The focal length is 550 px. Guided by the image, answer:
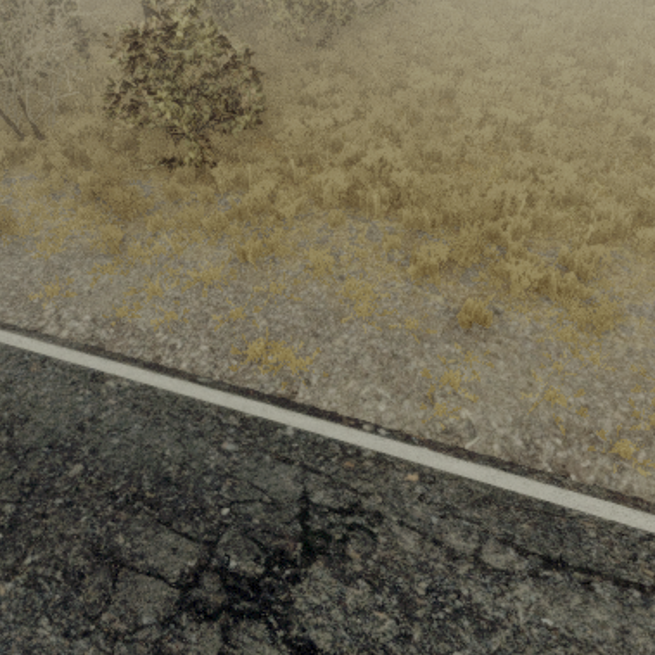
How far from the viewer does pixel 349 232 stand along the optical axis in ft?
26.3

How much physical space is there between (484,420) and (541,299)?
6.27 ft

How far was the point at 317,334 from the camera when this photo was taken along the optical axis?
22.7 feet

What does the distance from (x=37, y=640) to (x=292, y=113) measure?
9.01 meters

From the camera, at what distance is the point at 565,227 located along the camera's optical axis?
25.9 feet

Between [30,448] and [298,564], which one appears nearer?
[298,564]

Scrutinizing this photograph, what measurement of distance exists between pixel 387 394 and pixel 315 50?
27.2ft

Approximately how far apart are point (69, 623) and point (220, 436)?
6.50 feet

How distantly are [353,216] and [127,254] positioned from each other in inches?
135

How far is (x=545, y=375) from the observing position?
643 cm

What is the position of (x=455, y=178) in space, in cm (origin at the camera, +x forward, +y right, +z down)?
(770, 178, -212)

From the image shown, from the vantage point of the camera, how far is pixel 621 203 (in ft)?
25.0

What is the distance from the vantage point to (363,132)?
9.03 m

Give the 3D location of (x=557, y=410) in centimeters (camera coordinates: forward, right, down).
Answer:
(617, 237, 81)

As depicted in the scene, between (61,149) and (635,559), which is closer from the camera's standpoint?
(635,559)

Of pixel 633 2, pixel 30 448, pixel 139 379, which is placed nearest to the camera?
pixel 30 448

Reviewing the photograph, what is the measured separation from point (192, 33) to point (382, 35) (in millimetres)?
4946

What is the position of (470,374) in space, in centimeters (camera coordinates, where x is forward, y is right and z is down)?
(648, 158, 47)

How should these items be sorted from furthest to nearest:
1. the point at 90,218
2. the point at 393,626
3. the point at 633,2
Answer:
1. the point at 633,2
2. the point at 90,218
3. the point at 393,626

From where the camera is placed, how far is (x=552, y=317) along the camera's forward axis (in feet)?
22.7

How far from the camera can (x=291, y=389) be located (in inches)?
252

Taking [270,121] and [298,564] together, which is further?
[270,121]

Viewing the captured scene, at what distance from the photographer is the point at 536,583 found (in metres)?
5.03
